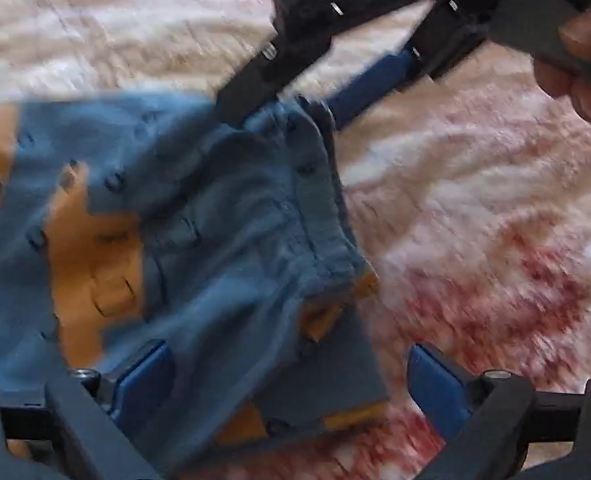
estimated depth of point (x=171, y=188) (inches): 7
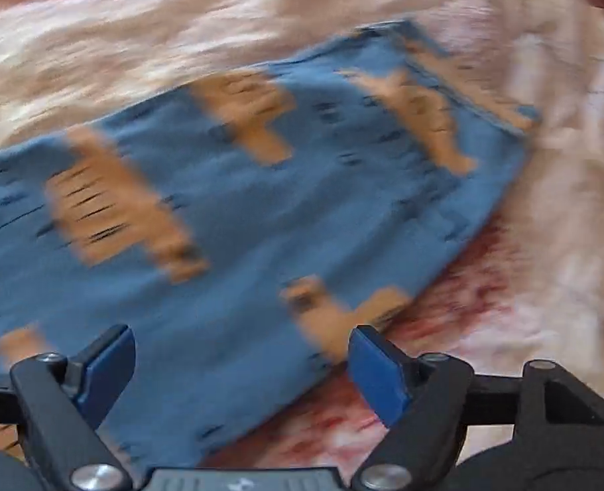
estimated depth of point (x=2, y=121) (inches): 9
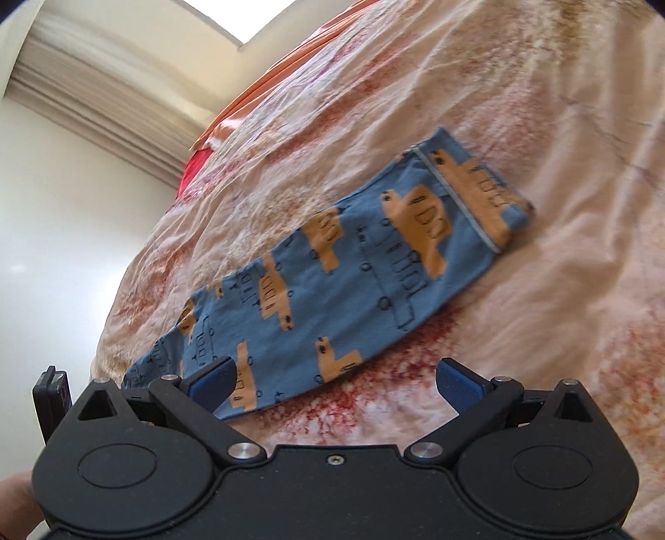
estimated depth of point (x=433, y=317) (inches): 9
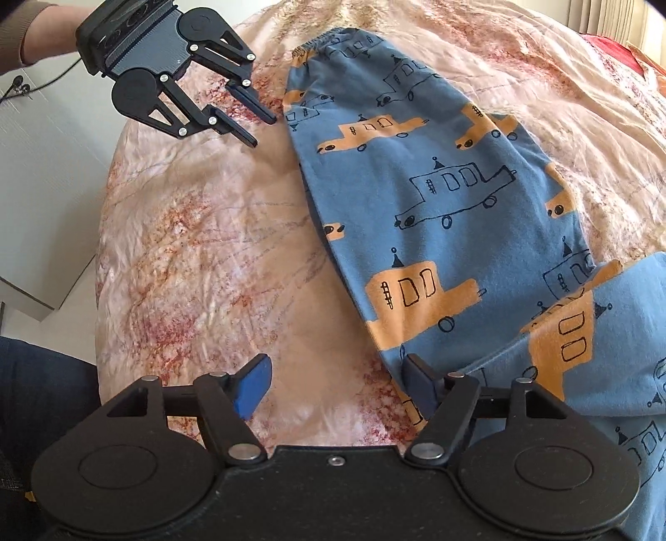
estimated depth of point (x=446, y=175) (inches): 8
